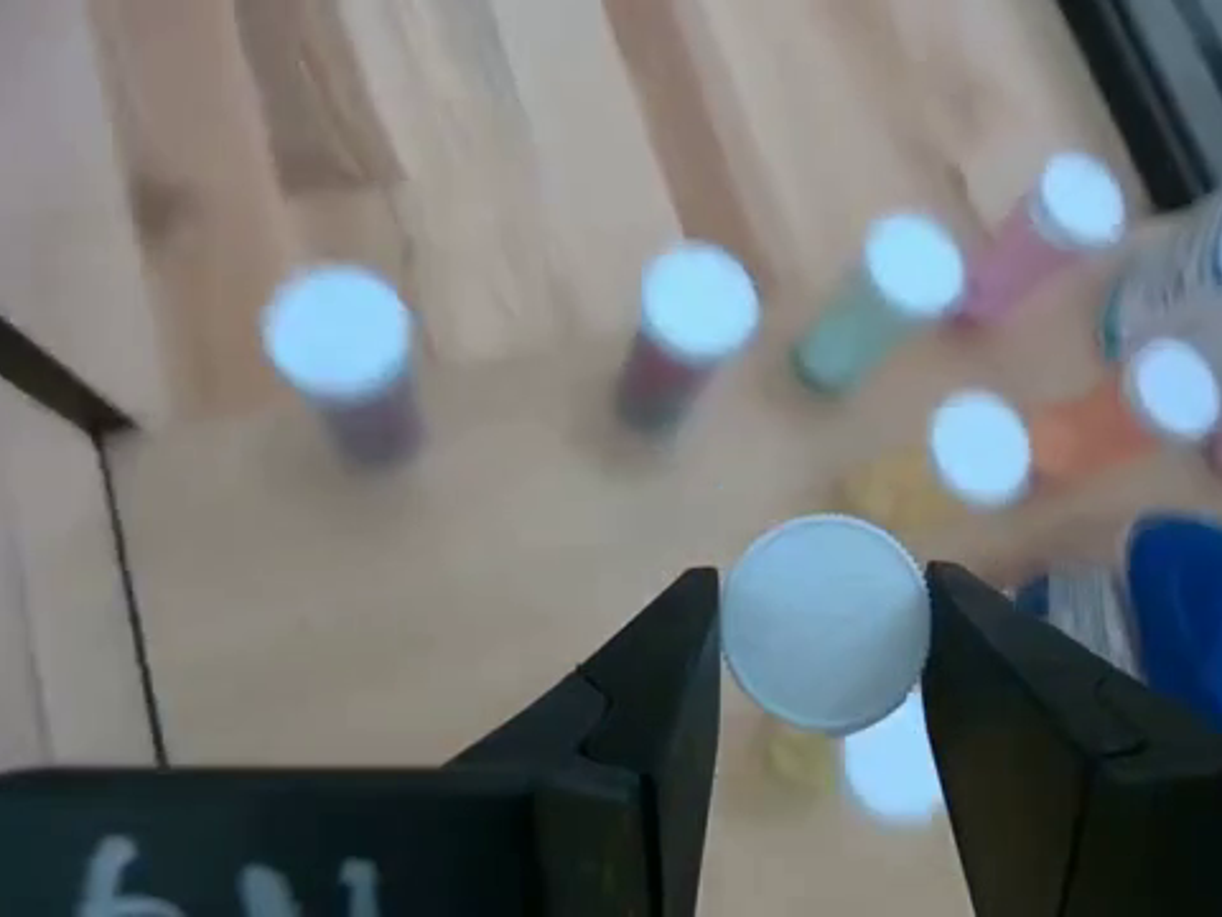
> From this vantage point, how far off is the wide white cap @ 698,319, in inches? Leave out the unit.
7.3
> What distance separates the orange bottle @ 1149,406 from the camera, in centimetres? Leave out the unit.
21.6
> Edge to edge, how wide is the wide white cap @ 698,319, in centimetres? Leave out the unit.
2.6
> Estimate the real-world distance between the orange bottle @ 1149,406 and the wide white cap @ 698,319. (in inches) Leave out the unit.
4.8
